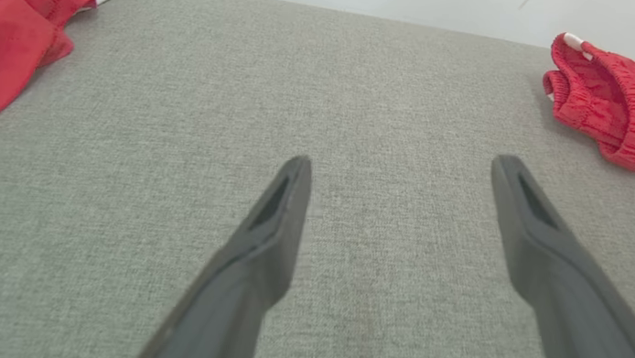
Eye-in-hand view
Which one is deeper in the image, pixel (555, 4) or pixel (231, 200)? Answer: pixel (555, 4)
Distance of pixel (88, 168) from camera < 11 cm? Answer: no
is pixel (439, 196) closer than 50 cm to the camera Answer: yes
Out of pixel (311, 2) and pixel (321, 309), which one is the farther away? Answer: pixel (311, 2)
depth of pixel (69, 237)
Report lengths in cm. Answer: 20.9 cm
